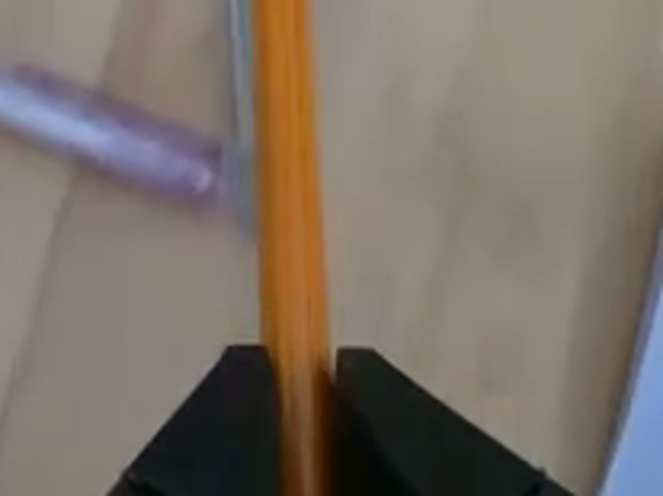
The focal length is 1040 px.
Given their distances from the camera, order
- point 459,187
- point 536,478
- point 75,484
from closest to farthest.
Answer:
point 536,478 < point 75,484 < point 459,187

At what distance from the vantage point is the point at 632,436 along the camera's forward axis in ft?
0.588

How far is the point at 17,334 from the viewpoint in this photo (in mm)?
177

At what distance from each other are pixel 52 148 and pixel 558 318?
0.096 m

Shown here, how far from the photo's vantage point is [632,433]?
0.179 meters

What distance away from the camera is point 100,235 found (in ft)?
0.604

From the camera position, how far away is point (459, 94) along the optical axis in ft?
0.653

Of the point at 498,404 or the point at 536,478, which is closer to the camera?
the point at 536,478

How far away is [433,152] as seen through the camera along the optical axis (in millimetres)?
195

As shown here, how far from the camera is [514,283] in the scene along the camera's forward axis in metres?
0.189

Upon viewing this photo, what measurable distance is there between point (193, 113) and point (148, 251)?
0.028m

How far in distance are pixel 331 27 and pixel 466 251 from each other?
51mm

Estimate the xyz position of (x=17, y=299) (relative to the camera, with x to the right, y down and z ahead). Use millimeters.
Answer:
(-56, 9, 179)

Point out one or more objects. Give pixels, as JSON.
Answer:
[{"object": "orange pencil", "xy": [283, 46]}]

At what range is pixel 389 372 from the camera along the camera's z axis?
0.101 m

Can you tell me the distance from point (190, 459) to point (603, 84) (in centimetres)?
14.7

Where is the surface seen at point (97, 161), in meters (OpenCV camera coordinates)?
(-0.043, -0.016, 0.188)

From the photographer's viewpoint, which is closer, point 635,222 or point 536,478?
point 536,478
